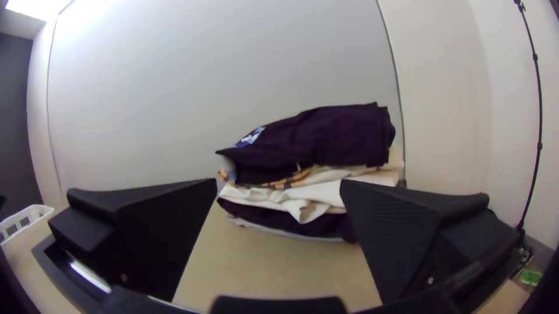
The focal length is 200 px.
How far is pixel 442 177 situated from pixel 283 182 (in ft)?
1.98

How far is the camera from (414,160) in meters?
0.66

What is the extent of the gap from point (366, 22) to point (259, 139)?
0.67 meters

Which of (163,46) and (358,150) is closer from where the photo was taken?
(358,150)

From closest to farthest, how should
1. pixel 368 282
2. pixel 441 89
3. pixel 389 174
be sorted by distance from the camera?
pixel 368 282 → pixel 389 174 → pixel 441 89

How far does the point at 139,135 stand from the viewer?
63.5 centimetres

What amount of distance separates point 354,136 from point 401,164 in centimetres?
9.9

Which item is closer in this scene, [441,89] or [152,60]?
[441,89]

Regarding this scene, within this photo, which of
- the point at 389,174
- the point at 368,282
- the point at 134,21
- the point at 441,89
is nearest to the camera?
the point at 368,282

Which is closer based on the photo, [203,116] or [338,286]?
[338,286]

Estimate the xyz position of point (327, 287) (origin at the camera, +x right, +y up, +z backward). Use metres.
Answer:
(0.061, -0.200, -0.196)

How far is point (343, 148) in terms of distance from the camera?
10.79 inches

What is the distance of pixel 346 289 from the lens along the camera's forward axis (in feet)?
0.61

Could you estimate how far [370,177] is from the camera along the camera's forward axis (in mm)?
256

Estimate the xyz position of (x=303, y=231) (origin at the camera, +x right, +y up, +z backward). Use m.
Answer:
(0.039, -0.164, -0.305)

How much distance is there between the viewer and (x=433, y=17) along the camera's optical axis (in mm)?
453

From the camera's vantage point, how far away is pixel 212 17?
0.61 meters

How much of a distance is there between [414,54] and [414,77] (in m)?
0.09

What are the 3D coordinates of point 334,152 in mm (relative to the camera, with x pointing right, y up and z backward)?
(78, -27, -279)

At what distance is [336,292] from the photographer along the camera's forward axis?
0.18 metres

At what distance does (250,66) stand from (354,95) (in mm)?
381

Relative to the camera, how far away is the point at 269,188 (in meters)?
0.33

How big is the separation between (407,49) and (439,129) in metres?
0.32
